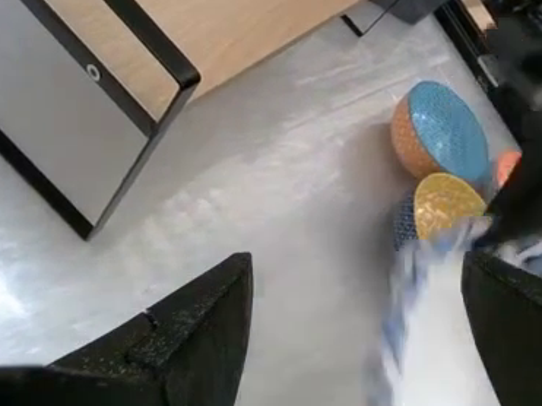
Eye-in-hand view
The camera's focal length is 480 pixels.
forward fingertip travel left to the bowl located at x=439, y=138 = 41.0 centimetres
